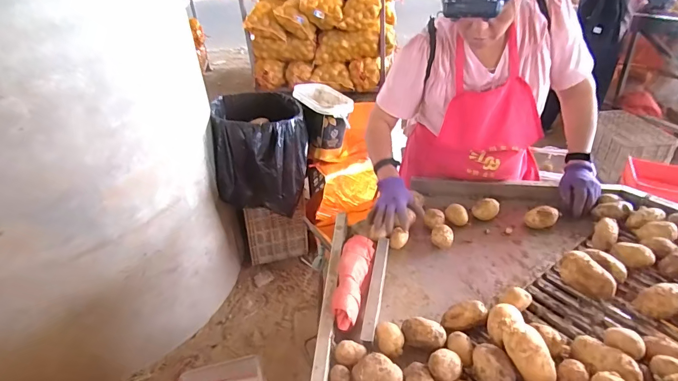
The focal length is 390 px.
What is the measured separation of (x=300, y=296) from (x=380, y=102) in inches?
46.26

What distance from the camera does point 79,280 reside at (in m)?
1.304

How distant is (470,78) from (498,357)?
65.3 centimetres

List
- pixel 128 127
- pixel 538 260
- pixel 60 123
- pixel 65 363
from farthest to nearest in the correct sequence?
pixel 65 363 → pixel 128 127 → pixel 60 123 → pixel 538 260

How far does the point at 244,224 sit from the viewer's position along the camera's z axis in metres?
1.873

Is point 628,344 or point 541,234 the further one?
point 541,234

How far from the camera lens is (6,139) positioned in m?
0.969

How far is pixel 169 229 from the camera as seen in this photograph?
146.4 centimetres

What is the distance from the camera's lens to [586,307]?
815 millimetres

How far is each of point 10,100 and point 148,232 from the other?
1.947ft

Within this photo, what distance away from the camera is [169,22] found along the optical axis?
1407mm

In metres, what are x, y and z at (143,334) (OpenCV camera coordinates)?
(-0.775, 0.574, 1.544)

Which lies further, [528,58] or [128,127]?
[128,127]

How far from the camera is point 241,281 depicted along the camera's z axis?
2010 mm

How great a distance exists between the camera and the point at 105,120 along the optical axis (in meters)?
1.127

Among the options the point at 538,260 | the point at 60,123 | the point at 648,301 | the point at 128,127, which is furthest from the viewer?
the point at 128,127

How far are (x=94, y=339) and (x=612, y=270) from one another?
1695mm

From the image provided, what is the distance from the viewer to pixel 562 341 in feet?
2.288

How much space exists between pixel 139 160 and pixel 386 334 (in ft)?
3.220

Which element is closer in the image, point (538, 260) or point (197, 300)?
point (538, 260)

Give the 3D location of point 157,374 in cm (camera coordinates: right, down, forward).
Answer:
(-74.5, 75.4, 159.3)

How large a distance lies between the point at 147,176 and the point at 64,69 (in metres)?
0.419

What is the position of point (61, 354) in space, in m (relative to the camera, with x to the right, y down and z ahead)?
(-1.044, 0.616, 1.462)
